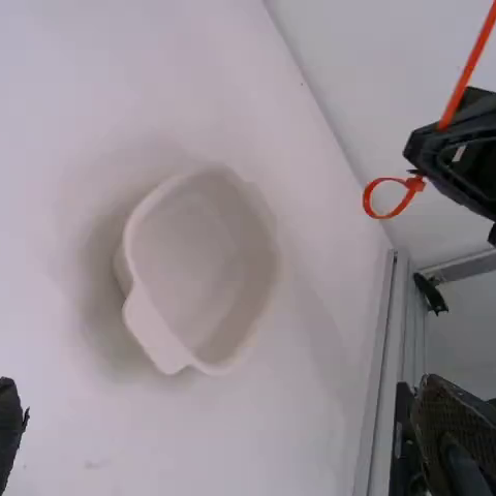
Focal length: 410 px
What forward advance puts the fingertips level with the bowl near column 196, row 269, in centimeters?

25.4

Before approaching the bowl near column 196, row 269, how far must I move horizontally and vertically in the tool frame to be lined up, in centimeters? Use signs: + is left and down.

[1.8, 10.4]

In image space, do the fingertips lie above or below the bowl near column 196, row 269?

below

